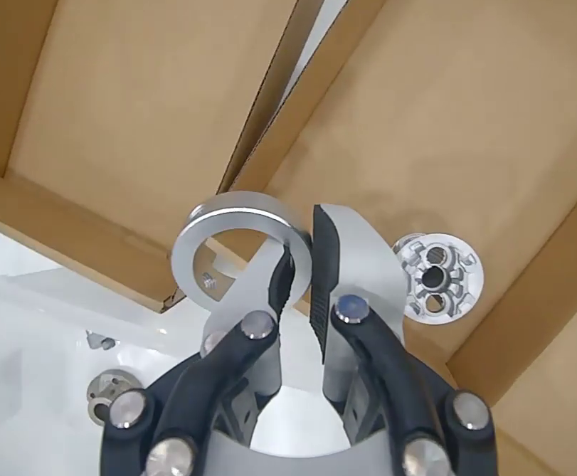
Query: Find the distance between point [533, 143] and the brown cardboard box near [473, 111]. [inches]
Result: About 2.0 inches.
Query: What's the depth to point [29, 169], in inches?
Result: About 12.0 inches.
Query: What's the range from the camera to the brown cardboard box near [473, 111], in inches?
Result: About 9.4 inches.
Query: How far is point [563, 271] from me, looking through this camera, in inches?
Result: About 8.7 inches.
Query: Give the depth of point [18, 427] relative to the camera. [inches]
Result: About 12.9 inches.
